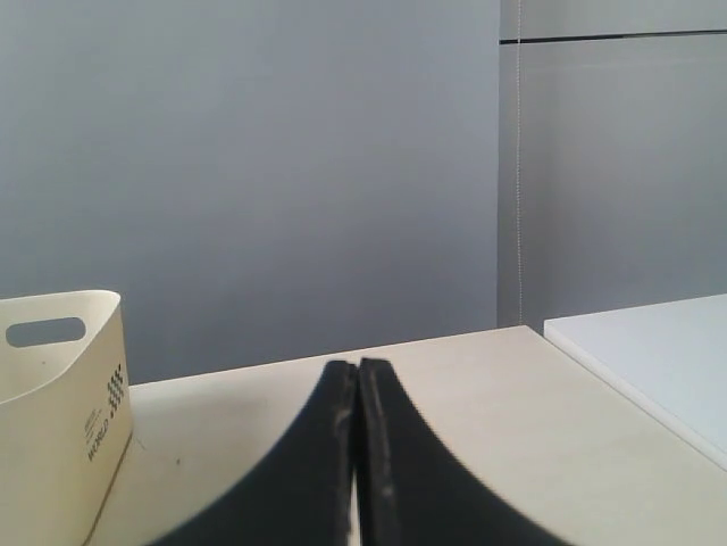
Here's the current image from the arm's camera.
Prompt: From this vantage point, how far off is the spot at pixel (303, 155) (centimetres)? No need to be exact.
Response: 96 cm

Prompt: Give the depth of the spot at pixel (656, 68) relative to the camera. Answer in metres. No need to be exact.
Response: 1.05 m

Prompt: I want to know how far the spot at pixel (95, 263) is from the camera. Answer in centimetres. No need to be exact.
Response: 94 cm

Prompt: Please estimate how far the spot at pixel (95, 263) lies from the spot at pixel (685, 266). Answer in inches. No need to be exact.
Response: 44 in

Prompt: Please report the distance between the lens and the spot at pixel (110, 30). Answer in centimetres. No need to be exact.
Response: 86 cm

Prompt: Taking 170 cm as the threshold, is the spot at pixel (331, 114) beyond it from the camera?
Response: No

